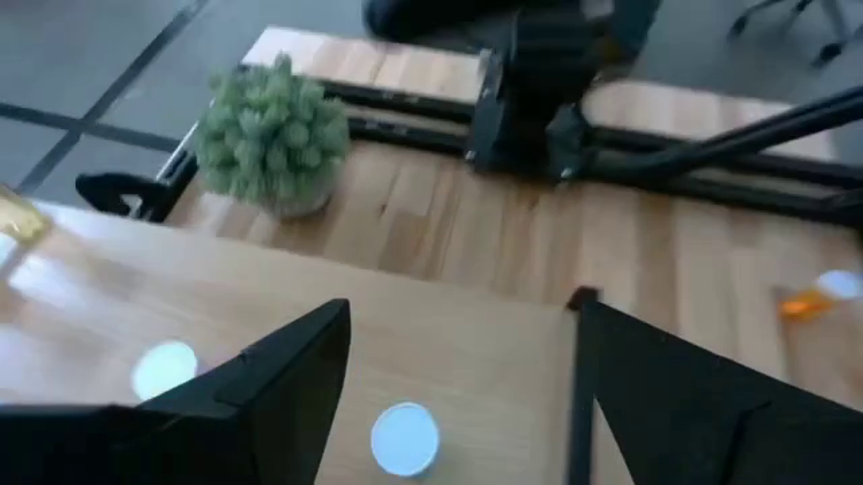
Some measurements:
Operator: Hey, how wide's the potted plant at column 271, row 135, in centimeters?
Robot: 12.1cm wide.
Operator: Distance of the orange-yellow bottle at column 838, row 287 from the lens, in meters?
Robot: Close to 0.360m.
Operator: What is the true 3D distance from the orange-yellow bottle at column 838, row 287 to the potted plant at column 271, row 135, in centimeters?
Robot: ~49.3cm
